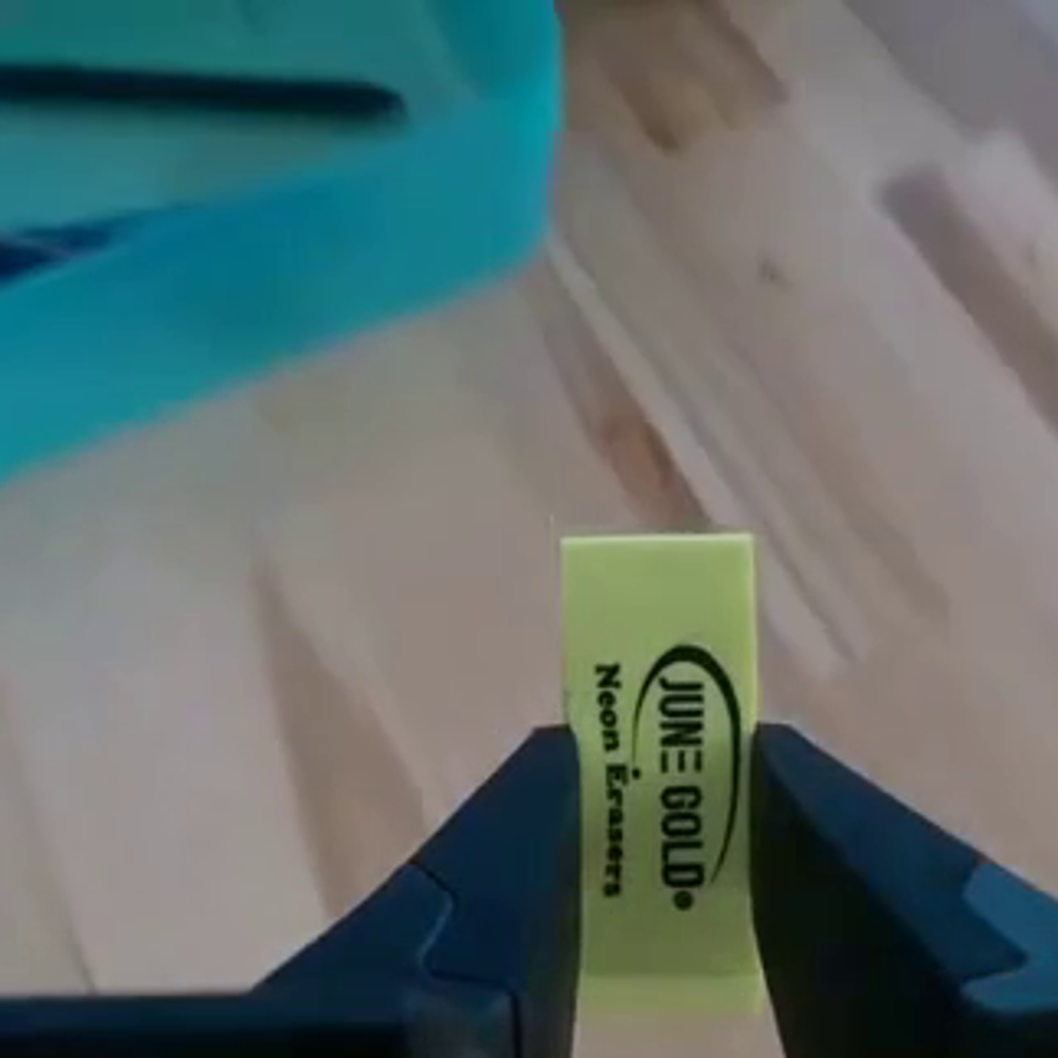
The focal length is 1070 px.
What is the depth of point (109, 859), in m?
0.24
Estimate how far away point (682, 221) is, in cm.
29.5
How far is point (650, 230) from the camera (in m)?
0.29
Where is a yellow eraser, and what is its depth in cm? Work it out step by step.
Pixel: (660, 591)
Opposite edges: (657, 539), (670, 1004)
Span in pixels = sqrt((670 - 657)^2 + (1004 - 539)^2) = 465 px
Actual span ≈ 4.4 cm
Distance = focal length * actual span / span in pixels = 1070 * 4.4 / 465 = 10.1 cm
